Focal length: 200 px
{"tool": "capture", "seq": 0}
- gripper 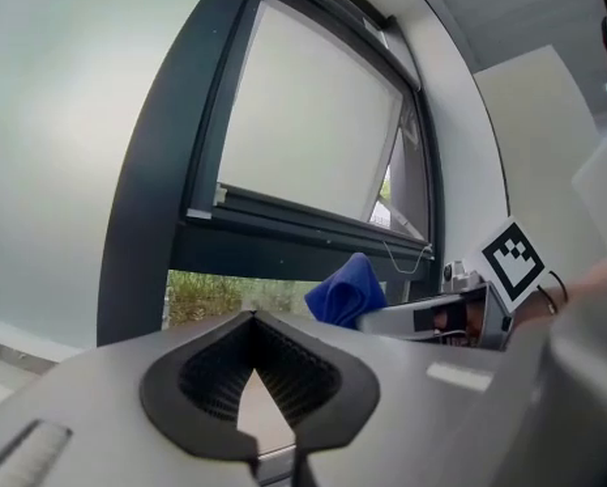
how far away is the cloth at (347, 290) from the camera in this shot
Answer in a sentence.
From the look of it, the cloth at (347, 290) is 19.8 centimetres from the camera.

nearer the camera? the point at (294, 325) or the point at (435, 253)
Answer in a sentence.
Depth-wise, of the point at (294, 325) and the point at (435, 253), the nearer is the point at (294, 325).

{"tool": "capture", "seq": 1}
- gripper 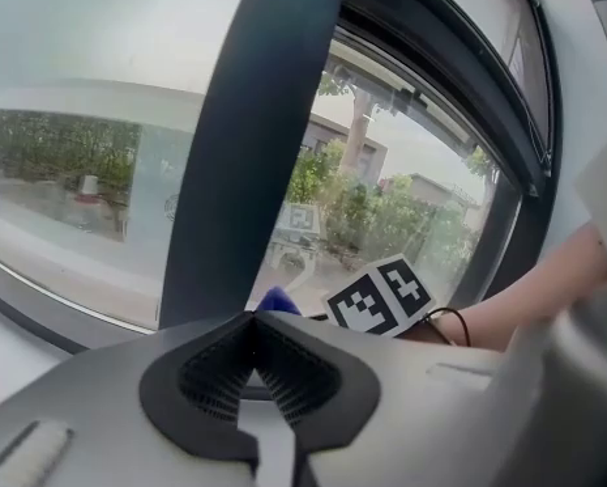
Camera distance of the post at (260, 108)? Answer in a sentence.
From the look of it, the post at (260, 108) is 10.7 centimetres from the camera.

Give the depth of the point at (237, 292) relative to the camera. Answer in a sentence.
From where the picture was taken, the point at (237, 292) is about 16.0 centimetres away.

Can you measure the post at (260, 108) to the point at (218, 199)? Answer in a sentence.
The distance separating the post at (260, 108) and the point at (218, 199) is roughly 6.9 centimetres.

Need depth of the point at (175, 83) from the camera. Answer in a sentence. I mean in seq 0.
From the look of it, the point at (175, 83) is 16.7 centimetres from the camera.

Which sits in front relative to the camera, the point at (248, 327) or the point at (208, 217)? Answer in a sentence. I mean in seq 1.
Of the point at (248, 327) and the point at (208, 217), the one in front from the camera's view is the point at (248, 327).

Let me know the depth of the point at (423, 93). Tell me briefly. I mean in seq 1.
The camera depth at the point at (423, 93) is 29.8 centimetres.

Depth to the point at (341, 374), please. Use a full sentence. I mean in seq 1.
The distance between the camera and the point at (341, 374) comes out to 6.2 centimetres.

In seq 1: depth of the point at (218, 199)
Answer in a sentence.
Measured from the camera, the point at (218, 199) is 12.7 centimetres away.

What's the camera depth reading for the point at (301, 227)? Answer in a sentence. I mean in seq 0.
The point at (301, 227) appears at a camera distance of 33.3 centimetres.

